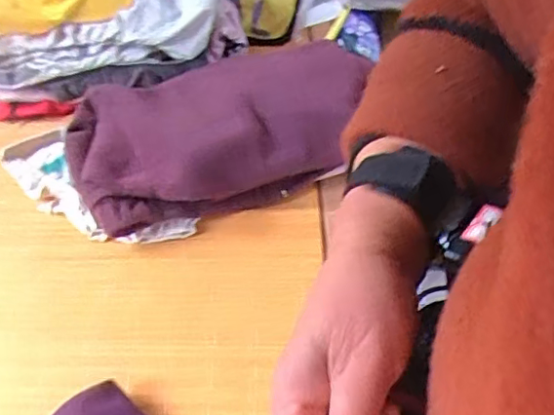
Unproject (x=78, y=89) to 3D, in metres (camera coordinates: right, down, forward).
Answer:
(-0.329, -0.197, 0.929)

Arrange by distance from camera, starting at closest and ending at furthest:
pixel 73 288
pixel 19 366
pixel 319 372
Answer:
pixel 319 372 → pixel 19 366 → pixel 73 288

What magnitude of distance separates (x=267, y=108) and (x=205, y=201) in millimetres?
167

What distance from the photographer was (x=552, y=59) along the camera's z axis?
7.25 inches

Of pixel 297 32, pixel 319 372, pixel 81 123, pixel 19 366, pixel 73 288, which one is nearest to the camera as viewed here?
pixel 319 372

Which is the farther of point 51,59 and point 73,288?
point 51,59

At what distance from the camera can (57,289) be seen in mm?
730

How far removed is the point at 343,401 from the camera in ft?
0.863

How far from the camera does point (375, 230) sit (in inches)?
12.07

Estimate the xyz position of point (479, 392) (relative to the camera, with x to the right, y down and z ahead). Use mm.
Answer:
(66, 60, 190)

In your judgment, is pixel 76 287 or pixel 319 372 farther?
pixel 76 287

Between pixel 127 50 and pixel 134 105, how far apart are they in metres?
0.113

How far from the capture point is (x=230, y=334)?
26.98 inches

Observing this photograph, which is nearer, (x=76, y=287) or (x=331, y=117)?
(x=76, y=287)

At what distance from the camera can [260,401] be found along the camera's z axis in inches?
24.72

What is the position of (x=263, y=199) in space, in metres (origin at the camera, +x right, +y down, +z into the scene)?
(-0.020, -0.012, 0.834)

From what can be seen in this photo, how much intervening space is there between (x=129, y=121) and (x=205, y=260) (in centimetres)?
23.9

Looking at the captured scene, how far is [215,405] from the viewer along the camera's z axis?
627 millimetres

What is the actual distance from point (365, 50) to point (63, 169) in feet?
1.919

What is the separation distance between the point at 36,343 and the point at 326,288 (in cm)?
52.1

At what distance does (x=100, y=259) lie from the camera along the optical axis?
2.506 feet

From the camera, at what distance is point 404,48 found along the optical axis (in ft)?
1.150

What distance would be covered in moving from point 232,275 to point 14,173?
386 millimetres
